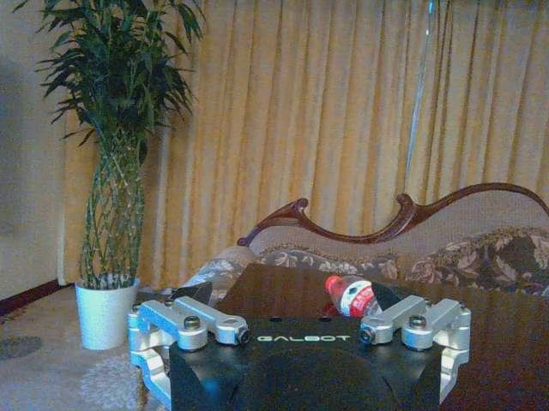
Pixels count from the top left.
d(the surface at <463, 262>, the surface at <275, 247>): 0.9 metres
the surface at <426, 148> depth: 2.3 metres
deeper of the surface at <275, 247> and the surface at <516, 122>: the surface at <516, 122>
